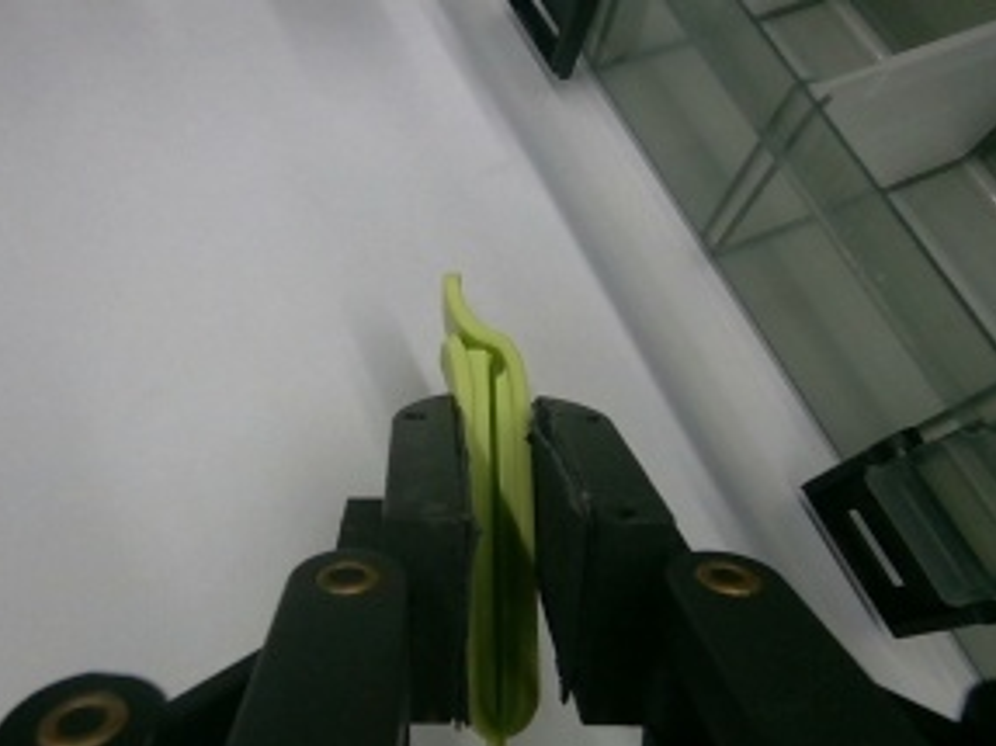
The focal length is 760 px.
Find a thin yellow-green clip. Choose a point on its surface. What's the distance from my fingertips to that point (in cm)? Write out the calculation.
Where the fingertips would meet: pixel (492, 459), depth ≈ 11.2 cm
Thin yellow-green clip: pixel (480, 366), depth ≈ 9.4 cm
Forward = object depth − fingertip depth = 9.4 − 11.2 = -1.8 cm
Right of the fingertips ≈ -0.3 cm
Down from the fingertips ≈ -1.3 cm
Distance = √(forward² + right² + down²) = √((-1.8)² + (-0.3)² + (-1.3)²) = 2.2 cm
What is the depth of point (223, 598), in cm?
12.0
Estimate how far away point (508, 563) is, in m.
0.09
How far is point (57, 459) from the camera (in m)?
0.13
